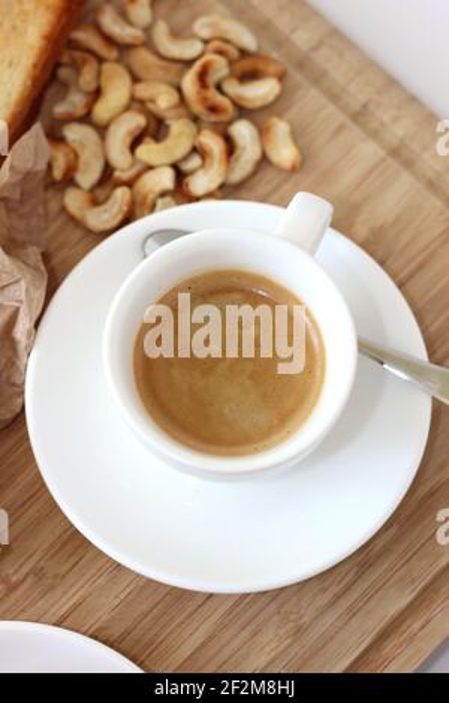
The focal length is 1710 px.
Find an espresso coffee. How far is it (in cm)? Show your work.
Pixel: (225, 382)
Edge pixels: (207, 452), (256, 275)
Size in the image = √((256 - 207)² + (452 - 275)²) = 184 px
True size ≈ 5.5 cm
Distance from the camera = focal length · true size / size in the image = 1710 · 5.5 / 184 = 51.1 cm
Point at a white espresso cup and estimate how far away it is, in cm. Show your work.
Pixel: (253, 259)
Edge pixels: (148, 447), (331, 208)
Size in the image = √((331 - 148)² + (447 - 208)²) = 301 px
True size ≈ 8.8 cm
Distance from the camera = focal length · true size / size in the image = 1710 · 8.8 / 301 = 50.0 cm
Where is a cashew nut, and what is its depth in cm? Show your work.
Pixel: (86, 153)
Edge pixels: (78, 123), (93, 186)
Size in the image = √((93 - 78)² + (186 - 123)²) = 65 px
True size ≈ 2.1 cm
Distance from the camera = focal length · true size / size in the image = 1710 · 2.1 / 65 = 55.2 cm
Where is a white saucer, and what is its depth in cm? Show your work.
Pixel: (213, 510)
Edge pixels: (27, 406), (416, 468)
Size in the image = √((416 - 27)² + (468 - 406)²) = 394 px
True size ≈ 11.8 cm
Distance from the camera = focal length · true size / size in the image = 1710 · 11.8 / 394 = 51.2 cm
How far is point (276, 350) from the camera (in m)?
0.52
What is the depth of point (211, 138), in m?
0.56
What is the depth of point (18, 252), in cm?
54.8
